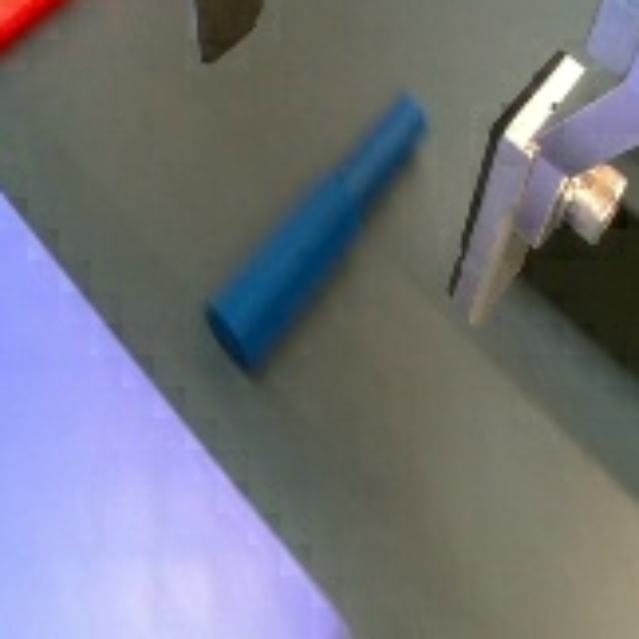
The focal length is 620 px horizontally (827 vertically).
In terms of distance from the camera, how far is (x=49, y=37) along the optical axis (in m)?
0.27

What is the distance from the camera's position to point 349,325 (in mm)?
214

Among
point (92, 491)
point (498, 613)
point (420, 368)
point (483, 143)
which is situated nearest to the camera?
point (92, 491)

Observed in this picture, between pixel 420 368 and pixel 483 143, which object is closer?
pixel 420 368

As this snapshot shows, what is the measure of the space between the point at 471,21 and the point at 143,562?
224 millimetres

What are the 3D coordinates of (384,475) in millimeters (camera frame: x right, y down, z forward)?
(20, 36, 194)

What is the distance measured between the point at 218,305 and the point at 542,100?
11.2 cm

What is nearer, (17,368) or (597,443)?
(17,368)

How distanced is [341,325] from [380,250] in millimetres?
28

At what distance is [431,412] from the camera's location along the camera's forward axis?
202mm

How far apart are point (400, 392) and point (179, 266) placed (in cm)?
8.5

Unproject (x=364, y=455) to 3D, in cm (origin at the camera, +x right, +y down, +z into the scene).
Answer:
(1.4, 3.2, 19.6)

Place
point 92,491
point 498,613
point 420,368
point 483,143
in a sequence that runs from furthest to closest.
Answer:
point 483,143, point 420,368, point 498,613, point 92,491

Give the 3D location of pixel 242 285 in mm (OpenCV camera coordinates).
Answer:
(-24, -8, 195)

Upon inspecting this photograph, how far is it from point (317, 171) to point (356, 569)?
0.11 m

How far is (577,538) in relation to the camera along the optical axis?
187mm

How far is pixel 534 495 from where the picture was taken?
0.19 m

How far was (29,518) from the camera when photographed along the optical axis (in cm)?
13.3

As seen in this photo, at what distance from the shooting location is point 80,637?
12.5 centimetres

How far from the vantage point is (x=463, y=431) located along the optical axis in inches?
7.86

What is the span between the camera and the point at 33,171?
0.24m

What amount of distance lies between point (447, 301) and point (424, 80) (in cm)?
8.2

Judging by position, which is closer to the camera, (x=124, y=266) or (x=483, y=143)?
(x=124, y=266)
